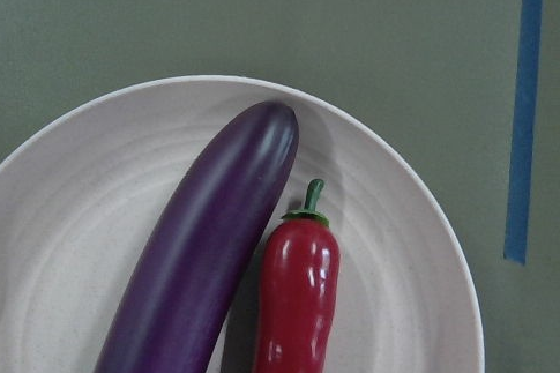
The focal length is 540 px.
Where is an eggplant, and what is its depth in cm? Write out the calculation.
Position in the image: (192, 265)
Edges: (141, 256), (234, 294)
Size in pixels = sqrt((234 - 141)^2 + (294 - 256)^2) = 100 px
Physical size: about 3.9 cm
Distance = focal length * physical size / size in pixels = 540 * 3.9 / 100 = 21.1 cm
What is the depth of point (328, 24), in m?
0.268
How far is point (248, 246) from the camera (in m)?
0.216
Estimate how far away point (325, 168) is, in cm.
24.3
